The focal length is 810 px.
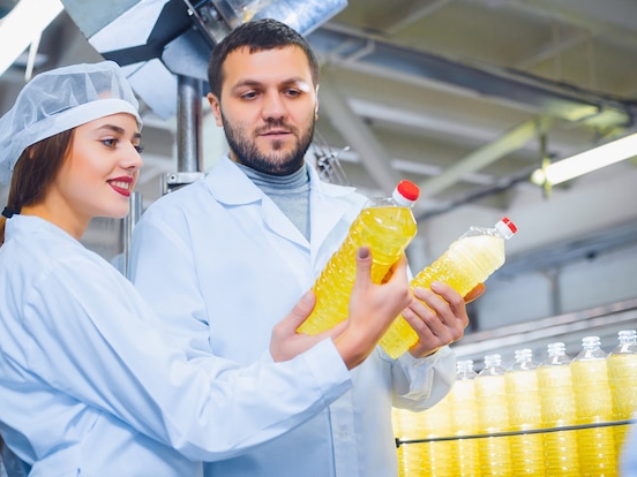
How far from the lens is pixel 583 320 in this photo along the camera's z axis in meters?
8.45

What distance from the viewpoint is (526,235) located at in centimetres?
1044

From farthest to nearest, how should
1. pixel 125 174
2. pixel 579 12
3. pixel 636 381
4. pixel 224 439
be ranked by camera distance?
pixel 579 12 > pixel 636 381 > pixel 125 174 > pixel 224 439

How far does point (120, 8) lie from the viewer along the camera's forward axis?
230 cm

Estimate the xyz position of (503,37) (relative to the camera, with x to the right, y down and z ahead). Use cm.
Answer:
(167, -182, 730)

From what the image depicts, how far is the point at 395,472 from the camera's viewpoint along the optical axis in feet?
6.59

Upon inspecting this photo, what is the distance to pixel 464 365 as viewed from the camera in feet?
8.34

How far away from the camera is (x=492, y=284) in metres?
11.8

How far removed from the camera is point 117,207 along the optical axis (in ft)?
5.75

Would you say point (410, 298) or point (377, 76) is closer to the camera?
point (410, 298)

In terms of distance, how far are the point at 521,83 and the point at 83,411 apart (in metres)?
5.77

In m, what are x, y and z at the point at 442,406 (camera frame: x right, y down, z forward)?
(0.38, 0.51, 2.45)

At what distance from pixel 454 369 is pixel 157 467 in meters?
0.88

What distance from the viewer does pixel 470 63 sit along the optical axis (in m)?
6.38

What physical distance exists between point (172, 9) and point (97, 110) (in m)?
0.75

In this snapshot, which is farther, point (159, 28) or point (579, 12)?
point (579, 12)

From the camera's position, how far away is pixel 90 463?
145 cm

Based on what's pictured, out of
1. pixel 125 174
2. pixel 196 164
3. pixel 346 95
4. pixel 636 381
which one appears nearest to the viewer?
pixel 125 174

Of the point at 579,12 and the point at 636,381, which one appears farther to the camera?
the point at 579,12

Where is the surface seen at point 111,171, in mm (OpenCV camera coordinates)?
(-446, -145, 1735)

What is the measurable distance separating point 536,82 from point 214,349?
5611 millimetres

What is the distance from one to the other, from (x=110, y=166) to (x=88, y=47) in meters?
3.60

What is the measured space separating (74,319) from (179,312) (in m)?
0.33
